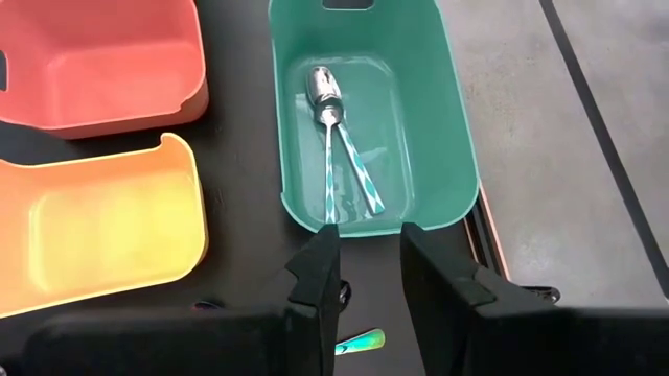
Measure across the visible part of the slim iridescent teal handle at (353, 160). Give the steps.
Physical size ≈ 12.2 cm
Opposite edges: (337, 127), (380, 213)
Size in the image = √((380 - 337)² + (213 - 127)²) = 96 px
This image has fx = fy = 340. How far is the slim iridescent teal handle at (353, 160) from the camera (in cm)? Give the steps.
Distance from the camera = focal length × physical size / size in the image = 340 × 12.2 / 96 = 43.2 cm
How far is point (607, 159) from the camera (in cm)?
147.7
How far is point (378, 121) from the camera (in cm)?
45.4
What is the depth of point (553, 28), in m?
1.630
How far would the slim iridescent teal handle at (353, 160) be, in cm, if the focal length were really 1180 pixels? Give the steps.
Distance from the camera = focal length × physical size / size in the image = 1180 × 12.2 / 96 = 150.0 cm
